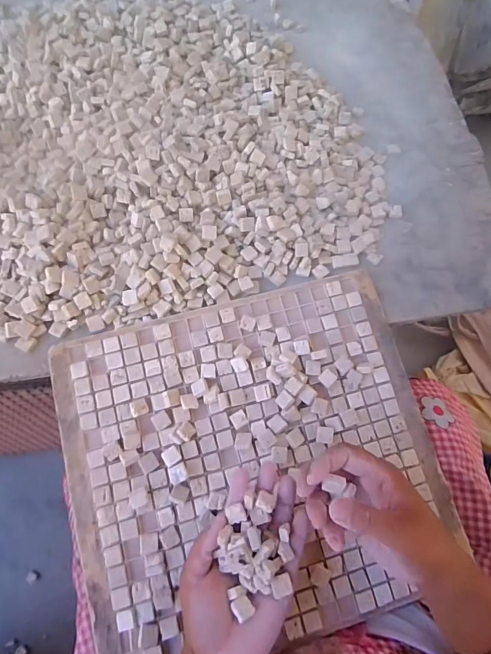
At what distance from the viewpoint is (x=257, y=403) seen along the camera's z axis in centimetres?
41.2

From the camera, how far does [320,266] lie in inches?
18.15

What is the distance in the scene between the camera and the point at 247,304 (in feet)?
1.466

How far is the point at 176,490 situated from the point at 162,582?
77 mm

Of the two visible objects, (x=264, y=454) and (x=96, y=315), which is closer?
(x=264, y=454)

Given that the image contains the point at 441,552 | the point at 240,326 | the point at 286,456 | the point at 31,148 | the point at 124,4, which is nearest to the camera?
the point at 441,552

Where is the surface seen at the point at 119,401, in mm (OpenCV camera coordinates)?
(-125, 74, 416)

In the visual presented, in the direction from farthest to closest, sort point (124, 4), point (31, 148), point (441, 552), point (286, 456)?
point (124, 4), point (31, 148), point (286, 456), point (441, 552)

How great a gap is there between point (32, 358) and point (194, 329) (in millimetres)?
170

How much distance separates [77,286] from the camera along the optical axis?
438 millimetres

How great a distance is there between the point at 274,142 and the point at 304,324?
227 mm

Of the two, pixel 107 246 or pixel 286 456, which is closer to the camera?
pixel 286 456

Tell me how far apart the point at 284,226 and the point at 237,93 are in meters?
0.217

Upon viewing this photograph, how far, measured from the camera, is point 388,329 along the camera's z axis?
0.439 meters

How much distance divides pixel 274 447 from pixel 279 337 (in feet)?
0.365

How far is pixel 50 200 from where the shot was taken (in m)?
0.468

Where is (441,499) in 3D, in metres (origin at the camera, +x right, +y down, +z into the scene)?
(0.194, 0.170, 0.397)

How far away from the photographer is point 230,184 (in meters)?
0.466

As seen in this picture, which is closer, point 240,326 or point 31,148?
point 240,326

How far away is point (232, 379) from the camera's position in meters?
0.420

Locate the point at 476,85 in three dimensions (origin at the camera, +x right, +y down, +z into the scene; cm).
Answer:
(58.9, -61.7, 100.2)

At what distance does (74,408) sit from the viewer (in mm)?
418

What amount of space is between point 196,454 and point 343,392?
15.9cm
